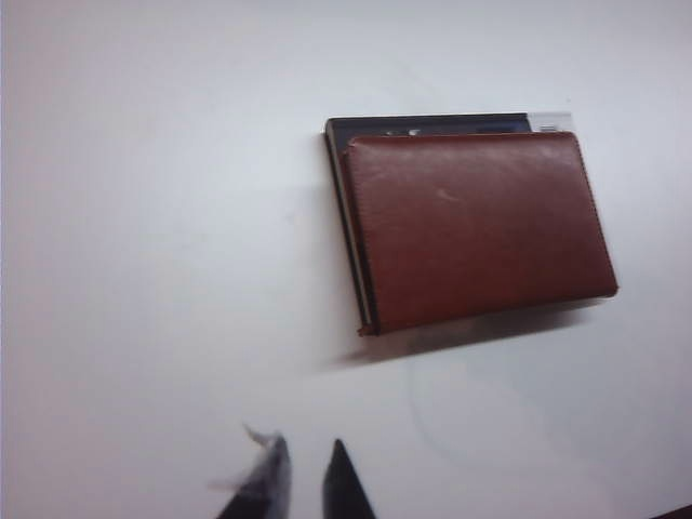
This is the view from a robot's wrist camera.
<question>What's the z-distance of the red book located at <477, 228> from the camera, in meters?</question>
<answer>About 0.386 m</answer>
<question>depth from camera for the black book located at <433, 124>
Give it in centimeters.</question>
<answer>About 42.4 cm</answer>
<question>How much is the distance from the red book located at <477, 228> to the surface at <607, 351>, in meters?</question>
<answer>About 0.187 m</answer>
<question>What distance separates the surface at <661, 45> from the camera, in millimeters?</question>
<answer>About 585 mm</answer>
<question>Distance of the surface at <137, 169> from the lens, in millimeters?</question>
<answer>About 361 mm</answer>
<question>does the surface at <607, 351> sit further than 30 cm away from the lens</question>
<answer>Yes</answer>
